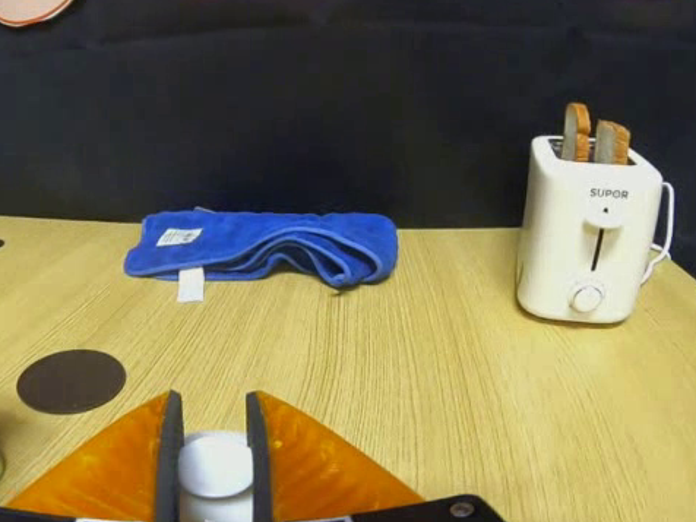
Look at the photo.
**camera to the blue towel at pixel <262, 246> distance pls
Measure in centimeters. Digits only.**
53.6

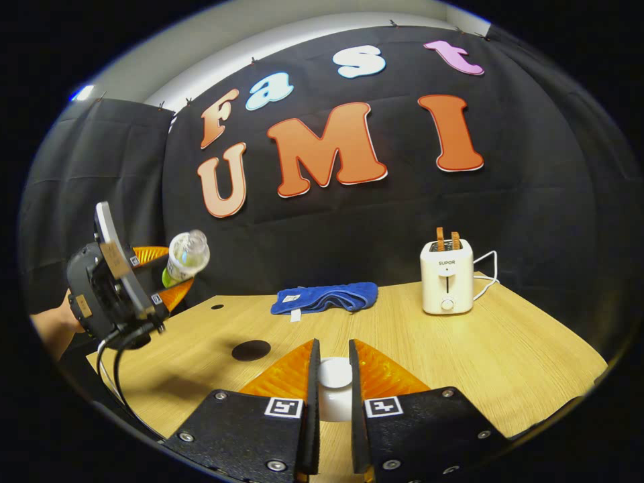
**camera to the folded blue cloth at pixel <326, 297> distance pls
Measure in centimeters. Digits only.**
60.3

